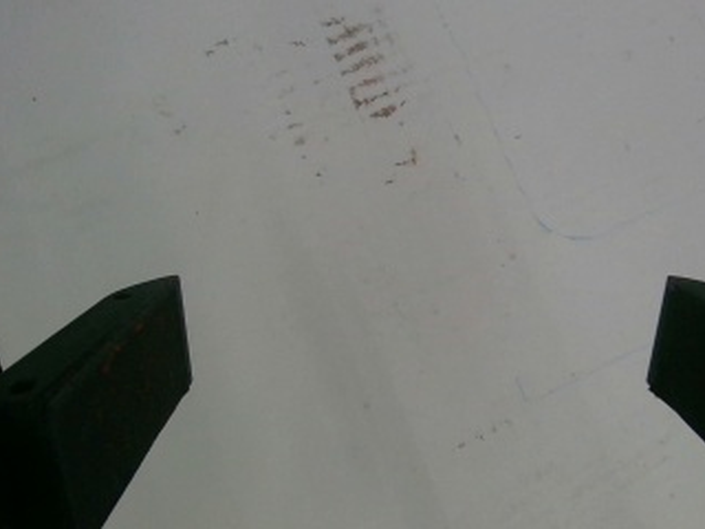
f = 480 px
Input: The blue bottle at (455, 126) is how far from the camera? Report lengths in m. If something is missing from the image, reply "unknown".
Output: unknown
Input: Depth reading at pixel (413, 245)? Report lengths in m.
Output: 0.277 metres
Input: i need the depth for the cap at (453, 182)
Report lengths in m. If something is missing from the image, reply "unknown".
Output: unknown
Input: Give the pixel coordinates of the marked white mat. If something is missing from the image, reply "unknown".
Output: (346, 221)
